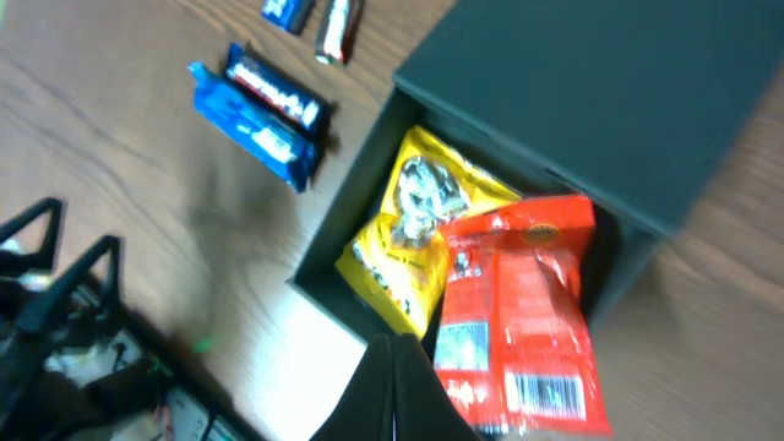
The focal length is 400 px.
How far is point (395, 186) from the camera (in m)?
0.328
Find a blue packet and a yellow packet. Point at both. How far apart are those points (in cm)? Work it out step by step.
Blue packet: at (246, 121), depth ≈ 39.2 cm
Yellow packet: at (442, 190), depth ≈ 30.7 cm
Offset in the image plane ≈ 19.6 cm
Depth offset = 39.2 − 30.7 = 8.5 cm
Distance = √(offset in the image plane² + depth offset²) = √(19.6² + 8.5²) = 21.4 cm
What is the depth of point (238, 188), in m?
0.451
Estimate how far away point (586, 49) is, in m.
0.269
